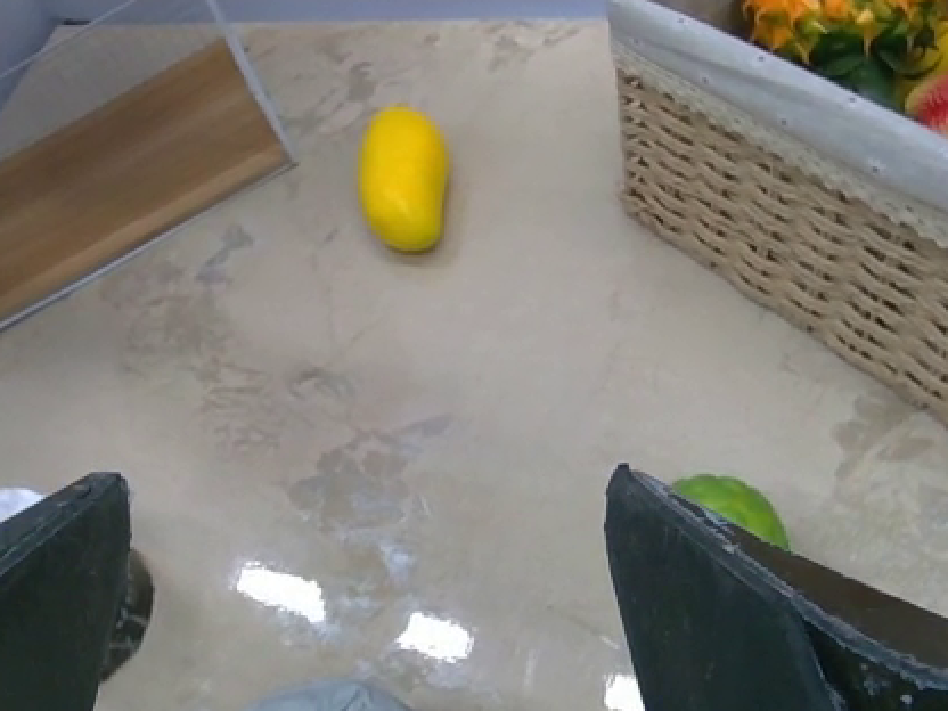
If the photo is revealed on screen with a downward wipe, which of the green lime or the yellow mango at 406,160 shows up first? the yellow mango
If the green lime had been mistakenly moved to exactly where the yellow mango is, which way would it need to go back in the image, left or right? right
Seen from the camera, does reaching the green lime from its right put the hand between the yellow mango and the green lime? no
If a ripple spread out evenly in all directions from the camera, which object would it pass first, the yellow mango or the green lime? the green lime
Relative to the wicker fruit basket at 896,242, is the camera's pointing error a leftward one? yes
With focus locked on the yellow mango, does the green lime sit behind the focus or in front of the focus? in front of the focus
